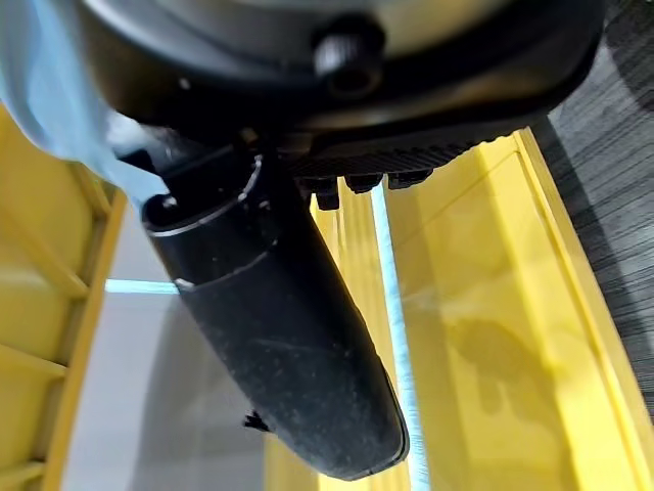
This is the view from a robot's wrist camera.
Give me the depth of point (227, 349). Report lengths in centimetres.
6.5
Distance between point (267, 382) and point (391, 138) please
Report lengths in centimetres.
6.0
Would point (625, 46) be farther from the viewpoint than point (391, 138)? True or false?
true
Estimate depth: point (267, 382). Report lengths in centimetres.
6.8
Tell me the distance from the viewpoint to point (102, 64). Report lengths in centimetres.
5.0
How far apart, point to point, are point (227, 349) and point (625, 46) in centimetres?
80.7
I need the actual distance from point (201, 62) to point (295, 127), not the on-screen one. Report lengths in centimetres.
1.8
